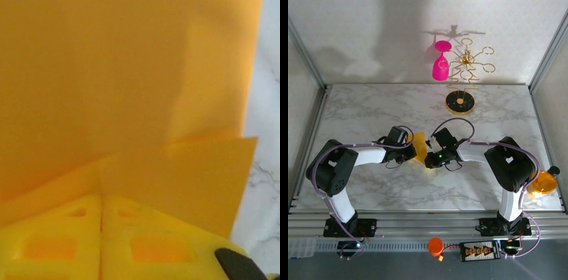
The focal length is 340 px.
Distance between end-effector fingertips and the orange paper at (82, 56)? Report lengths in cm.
4.4 cm
